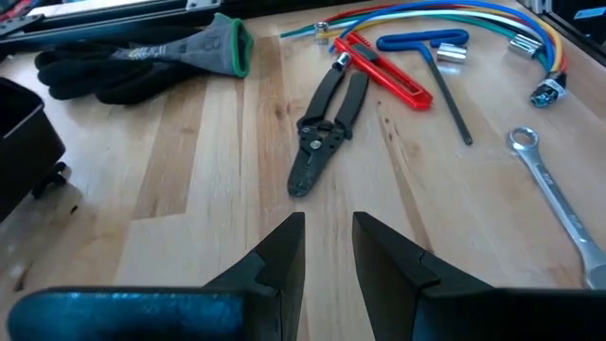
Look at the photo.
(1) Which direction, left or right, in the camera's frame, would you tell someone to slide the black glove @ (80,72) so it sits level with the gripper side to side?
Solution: right
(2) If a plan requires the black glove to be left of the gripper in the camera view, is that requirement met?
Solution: yes
